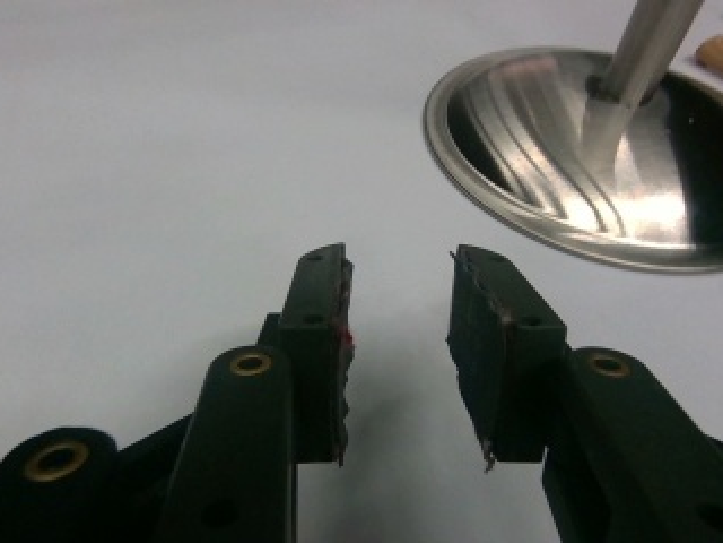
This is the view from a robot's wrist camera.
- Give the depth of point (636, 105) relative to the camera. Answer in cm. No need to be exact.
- 17 cm
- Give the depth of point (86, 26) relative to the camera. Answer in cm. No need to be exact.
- 25 cm
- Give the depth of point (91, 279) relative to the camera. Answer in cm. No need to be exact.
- 15 cm
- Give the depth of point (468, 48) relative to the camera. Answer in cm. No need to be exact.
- 25 cm
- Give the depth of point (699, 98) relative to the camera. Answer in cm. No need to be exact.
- 21 cm
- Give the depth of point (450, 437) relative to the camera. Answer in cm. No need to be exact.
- 12 cm
